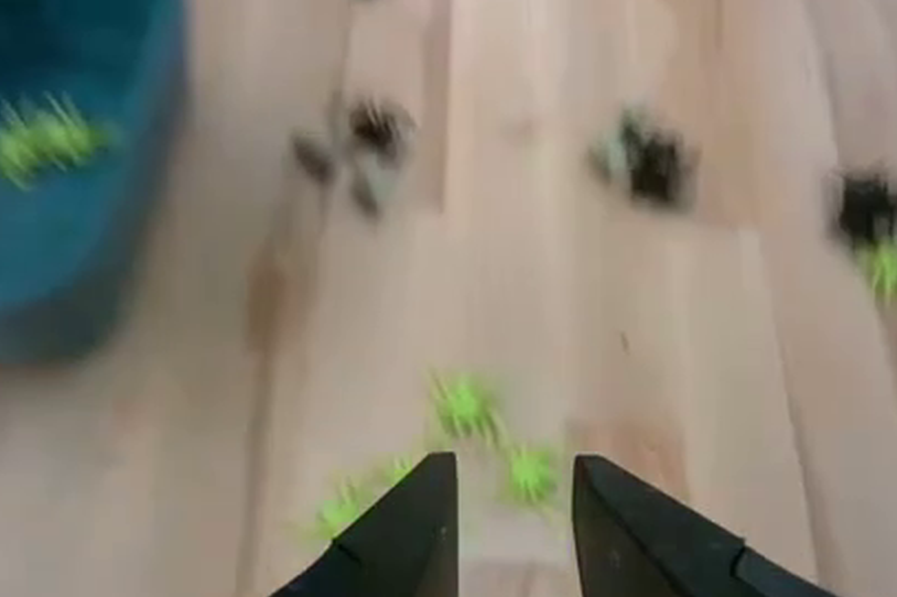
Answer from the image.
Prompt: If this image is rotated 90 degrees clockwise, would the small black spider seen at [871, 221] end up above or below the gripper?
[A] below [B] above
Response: [A]

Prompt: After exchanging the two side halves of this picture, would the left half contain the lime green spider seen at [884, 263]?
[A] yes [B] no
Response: [A]

